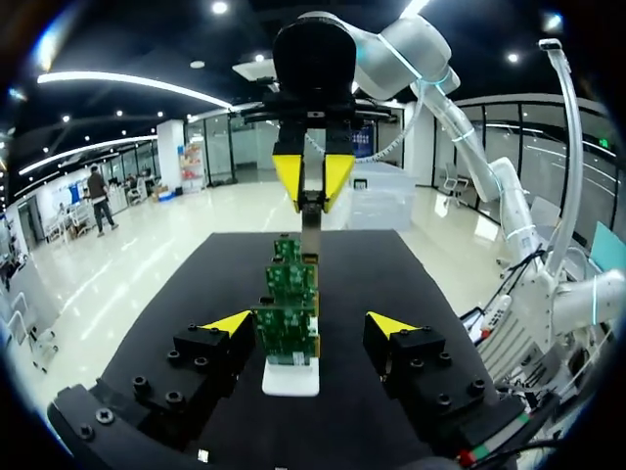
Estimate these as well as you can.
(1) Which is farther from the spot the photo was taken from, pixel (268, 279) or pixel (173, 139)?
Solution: Checking pixel (268, 279) against pixel (173, 139), the farther from the camera turns out to be pixel (173, 139).
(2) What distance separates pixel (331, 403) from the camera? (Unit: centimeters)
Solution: Pixel (331, 403) has a depth from the camera of 21 cm.
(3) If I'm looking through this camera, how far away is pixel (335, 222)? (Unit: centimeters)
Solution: In this image, the depth of pixel (335, 222) is roughly 270 cm.
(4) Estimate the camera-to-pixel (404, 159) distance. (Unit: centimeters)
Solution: Pixel (404, 159) sits 496 cm from the camera.
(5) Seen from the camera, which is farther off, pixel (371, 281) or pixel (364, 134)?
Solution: In terms of distance to the camera, between pixel (371, 281) and pixel (364, 134) the larger belongs to pixel (364, 134).
